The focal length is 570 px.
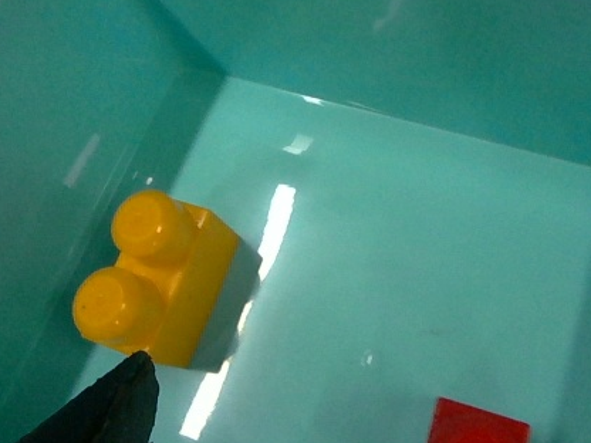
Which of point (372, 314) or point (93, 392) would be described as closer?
point (93, 392)

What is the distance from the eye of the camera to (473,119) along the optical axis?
21.9 cm

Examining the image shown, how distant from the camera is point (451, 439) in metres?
0.178

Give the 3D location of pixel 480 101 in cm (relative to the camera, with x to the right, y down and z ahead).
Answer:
(6.8, -4.4, 20.4)

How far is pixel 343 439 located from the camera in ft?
0.698

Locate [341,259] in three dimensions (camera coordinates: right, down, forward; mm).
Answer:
(19, 16, 233)

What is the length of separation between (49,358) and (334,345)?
0.392ft

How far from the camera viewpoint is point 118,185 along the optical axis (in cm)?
26.5

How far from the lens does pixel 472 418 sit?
0.585 ft

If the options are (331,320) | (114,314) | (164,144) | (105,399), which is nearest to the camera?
(105,399)

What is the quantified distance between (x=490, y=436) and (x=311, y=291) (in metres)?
0.088

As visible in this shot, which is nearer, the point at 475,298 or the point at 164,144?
the point at 475,298

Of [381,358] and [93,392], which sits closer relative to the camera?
[93,392]

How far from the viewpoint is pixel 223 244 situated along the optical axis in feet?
0.774

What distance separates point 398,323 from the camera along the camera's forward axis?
0.721ft

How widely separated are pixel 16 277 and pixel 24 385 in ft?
0.152

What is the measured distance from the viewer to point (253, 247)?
9.63 inches

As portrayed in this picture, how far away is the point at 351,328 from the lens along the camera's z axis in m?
0.224

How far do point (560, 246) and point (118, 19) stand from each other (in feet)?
0.652

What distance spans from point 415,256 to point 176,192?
11.1cm

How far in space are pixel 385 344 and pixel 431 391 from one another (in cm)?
2.4

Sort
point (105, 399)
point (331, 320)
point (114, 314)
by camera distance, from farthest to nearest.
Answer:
1. point (331, 320)
2. point (114, 314)
3. point (105, 399)

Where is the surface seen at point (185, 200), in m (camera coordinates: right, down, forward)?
(-0.049, -0.009, 0.260)
